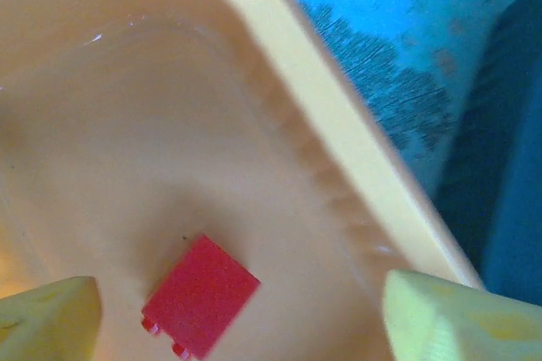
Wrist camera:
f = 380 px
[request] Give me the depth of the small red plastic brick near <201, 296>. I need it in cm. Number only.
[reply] 15.1
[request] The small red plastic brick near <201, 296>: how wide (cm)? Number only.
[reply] 3.9
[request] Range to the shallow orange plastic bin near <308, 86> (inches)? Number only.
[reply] 6.0
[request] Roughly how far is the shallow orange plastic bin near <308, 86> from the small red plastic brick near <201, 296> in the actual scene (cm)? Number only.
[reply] 9.5
